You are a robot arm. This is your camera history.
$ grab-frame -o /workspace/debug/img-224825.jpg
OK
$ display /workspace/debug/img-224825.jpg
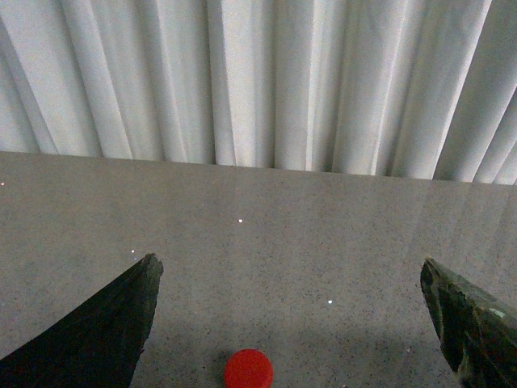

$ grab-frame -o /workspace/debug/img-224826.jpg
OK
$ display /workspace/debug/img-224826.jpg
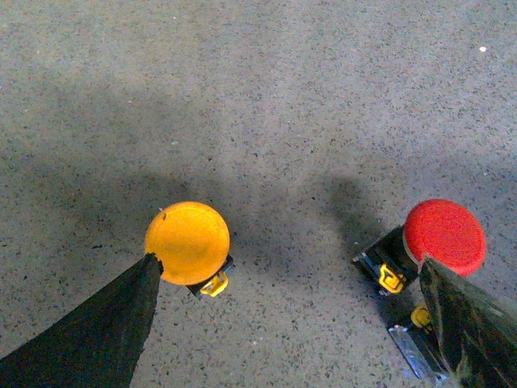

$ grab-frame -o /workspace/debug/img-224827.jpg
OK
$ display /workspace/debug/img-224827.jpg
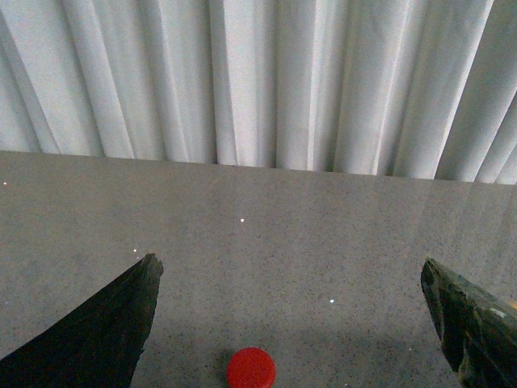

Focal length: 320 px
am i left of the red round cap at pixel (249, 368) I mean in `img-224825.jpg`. No.
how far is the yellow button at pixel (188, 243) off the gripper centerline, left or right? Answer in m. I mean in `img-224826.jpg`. Left by 0.039 m.
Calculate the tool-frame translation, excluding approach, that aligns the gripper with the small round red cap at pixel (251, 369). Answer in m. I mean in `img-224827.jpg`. Left by 0.014 m / down by 0.172 m.
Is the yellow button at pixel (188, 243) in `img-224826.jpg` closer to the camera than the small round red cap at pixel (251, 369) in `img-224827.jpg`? Yes.
